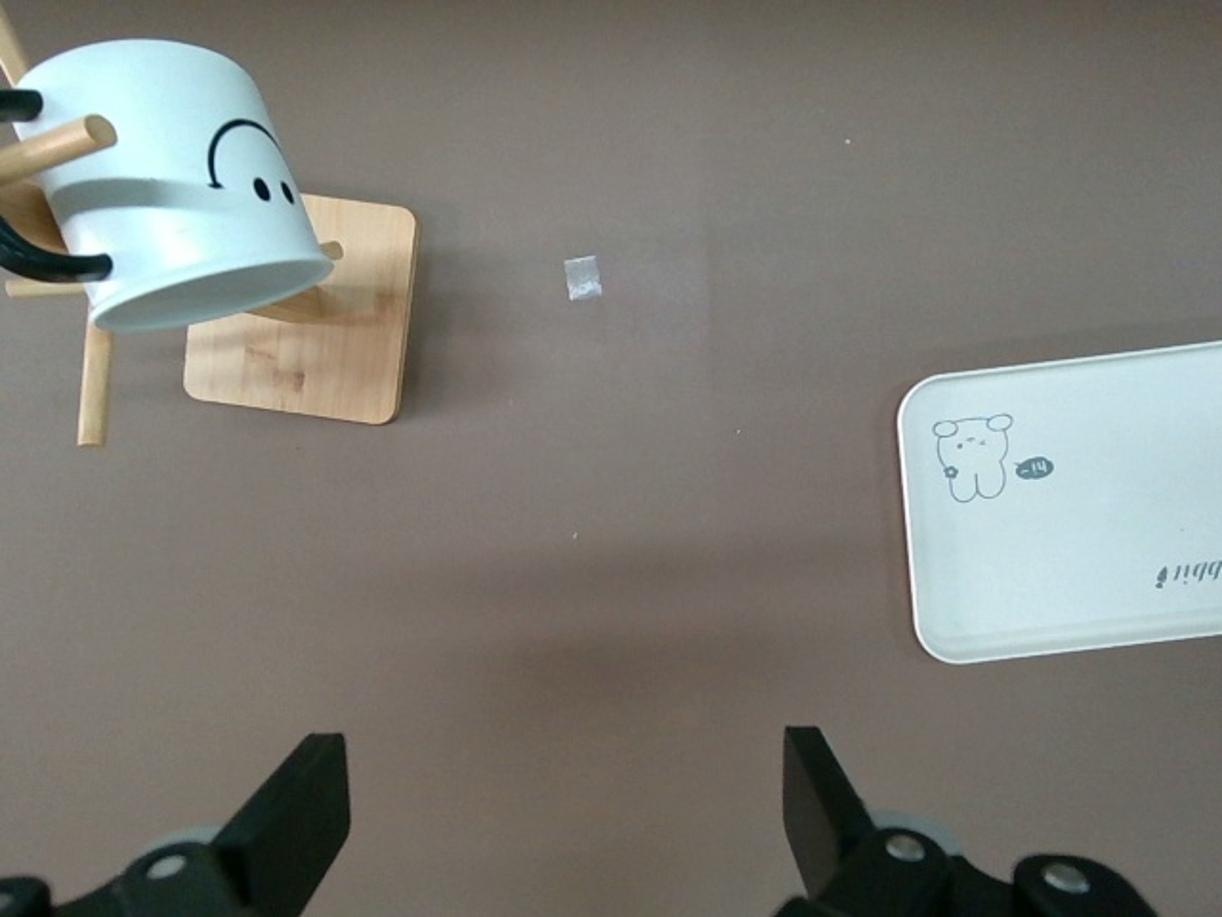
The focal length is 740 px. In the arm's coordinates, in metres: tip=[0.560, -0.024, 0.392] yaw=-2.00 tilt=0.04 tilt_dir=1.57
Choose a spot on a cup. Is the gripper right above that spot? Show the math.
Cup: pixel (182, 191)
Where the gripper would land: (620, 495)
Error right in the picture ~ -0.153 m
Error up in the picture ~ 0.156 m
Picture right, in the arm's axes = (cos(yaw), sin(yaw)) = (cos(-2.00), sin(-2.00)) = (-0.416, -0.909)
Picture up, in the arm's axes = (-sin(yaw), cos(yaw)) = (0.909, -0.416)
Move = error right * picture right + error up * picture up = -0.153 * (-0.416, -0.909) + 0.156 * (0.909, -0.416) = (0.205, 0.074) m
New position = tip + move = (0.560, -0.024) + (0.205, 0.074) = (0.765, 0.050) m
Length of the move = sqrt(0.205**2 + 0.074**2) = 0.218 m
Lined up (within 0.02 m)? 0.218 >= 0.02, so no
